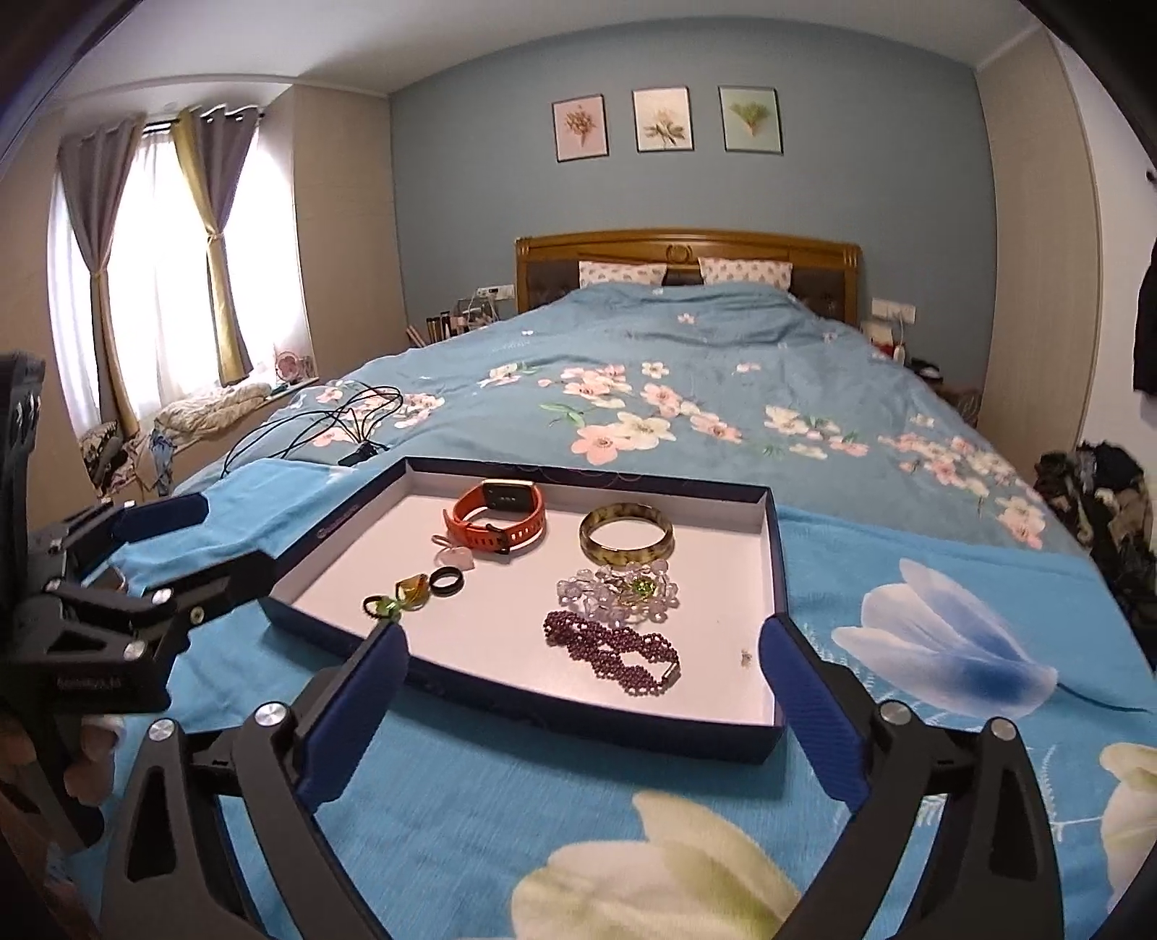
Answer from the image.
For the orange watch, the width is 7 cm.
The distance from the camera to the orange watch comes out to 33 cm.
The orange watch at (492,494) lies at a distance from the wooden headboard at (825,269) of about 209 cm.
